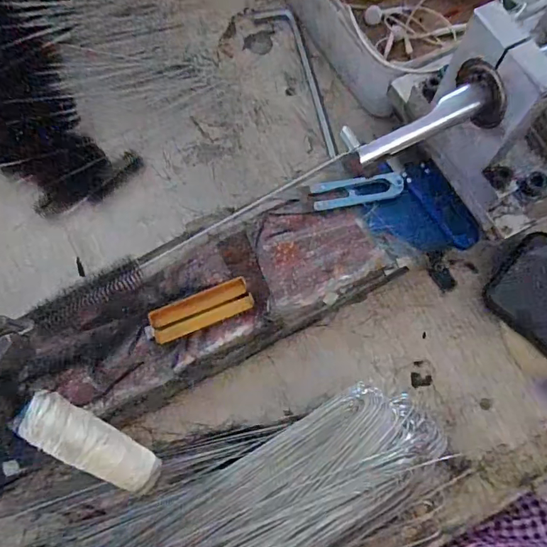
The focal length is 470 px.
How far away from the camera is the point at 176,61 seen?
452mm

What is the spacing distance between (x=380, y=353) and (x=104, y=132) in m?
0.311

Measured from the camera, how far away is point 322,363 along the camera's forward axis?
37.3 centimetres

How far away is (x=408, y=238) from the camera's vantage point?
13.96 inches

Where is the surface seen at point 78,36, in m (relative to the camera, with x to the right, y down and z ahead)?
(-0.184, -0.224, 0.442)

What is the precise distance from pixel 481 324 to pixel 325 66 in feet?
0.912

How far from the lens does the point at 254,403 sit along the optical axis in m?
0.364

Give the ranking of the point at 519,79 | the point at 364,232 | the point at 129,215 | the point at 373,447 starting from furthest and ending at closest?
1. the point at 129,215
2. the point at 364,232
3. the point at 373,447
4. the point at 519,79

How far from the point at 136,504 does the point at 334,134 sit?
1.128 ft

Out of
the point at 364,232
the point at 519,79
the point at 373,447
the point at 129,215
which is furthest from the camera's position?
the point at 129,215

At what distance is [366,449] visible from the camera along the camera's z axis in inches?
12.67

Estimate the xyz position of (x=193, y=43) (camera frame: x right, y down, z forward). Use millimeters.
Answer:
(-78, -227, 460)

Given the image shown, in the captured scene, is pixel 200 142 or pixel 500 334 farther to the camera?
pixel 200 142

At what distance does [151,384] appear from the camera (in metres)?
0.326

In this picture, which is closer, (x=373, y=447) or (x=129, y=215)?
(x=373, y=447)

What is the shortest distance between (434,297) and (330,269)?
4.01 inches

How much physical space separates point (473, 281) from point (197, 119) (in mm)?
286

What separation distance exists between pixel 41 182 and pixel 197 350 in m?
0.213

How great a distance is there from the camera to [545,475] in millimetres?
344

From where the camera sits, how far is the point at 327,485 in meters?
0.317

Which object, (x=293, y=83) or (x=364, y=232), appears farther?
(x=293, y=83)

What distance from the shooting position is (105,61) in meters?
0.442

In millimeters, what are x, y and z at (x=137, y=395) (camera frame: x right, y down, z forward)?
(-95, 84, 324)
